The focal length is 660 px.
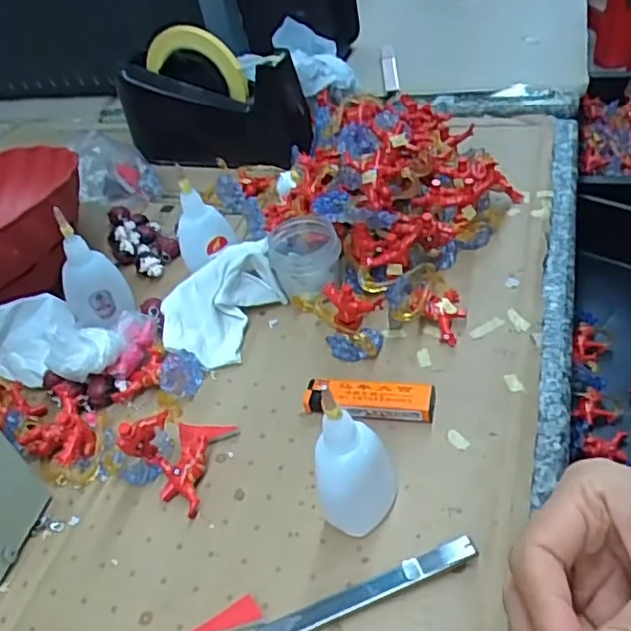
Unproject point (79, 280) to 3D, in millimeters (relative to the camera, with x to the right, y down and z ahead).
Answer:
(-177, -26, 491)

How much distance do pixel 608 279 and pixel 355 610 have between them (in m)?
0.654

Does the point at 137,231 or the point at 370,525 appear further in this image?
the point at 137,231

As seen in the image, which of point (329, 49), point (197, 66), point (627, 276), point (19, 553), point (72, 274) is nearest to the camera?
point (19, 553)

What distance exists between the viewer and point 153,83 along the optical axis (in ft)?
2.228

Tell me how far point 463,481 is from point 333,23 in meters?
0.637

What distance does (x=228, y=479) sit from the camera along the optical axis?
397 millimetres

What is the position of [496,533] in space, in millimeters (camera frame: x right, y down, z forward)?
(94, 113, 341)

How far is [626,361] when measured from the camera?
30.20 inches

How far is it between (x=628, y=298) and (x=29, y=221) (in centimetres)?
68.0

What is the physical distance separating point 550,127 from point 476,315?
0.924 feet

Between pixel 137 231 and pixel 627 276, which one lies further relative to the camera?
pixel 627 276

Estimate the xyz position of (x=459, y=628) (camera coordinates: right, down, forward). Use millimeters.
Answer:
(68, 149, 313)

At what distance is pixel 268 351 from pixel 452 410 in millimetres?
143

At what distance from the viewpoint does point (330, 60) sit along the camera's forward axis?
698 mm

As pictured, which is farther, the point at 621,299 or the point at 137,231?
the point at 621,299

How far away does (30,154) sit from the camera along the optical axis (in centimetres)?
60.9

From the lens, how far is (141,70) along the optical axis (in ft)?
2.238

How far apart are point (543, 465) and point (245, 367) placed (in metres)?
0.206

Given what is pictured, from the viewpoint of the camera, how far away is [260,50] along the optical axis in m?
0.769

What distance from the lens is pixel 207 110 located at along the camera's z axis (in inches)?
26.45

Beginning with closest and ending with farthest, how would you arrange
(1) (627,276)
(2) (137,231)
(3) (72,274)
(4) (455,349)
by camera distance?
(4) (455,349) < (3) (72,274) < (2) (137,231) < (1) (627,276)

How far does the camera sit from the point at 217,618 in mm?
334
